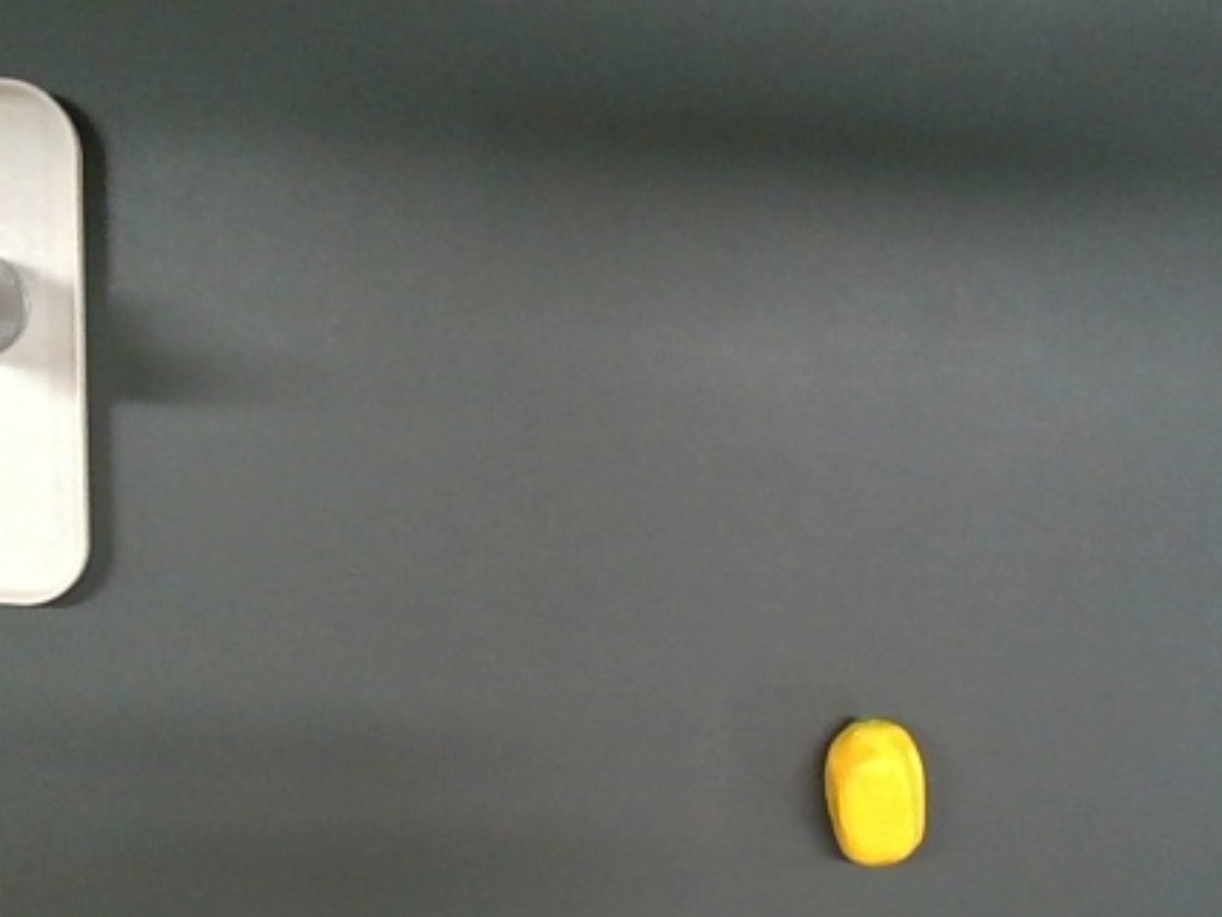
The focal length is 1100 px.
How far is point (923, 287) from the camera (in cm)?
57.0
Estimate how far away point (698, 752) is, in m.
0.605
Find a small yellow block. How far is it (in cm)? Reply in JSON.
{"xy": [875, 761], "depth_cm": 56.8}
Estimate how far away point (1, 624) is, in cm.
58.9
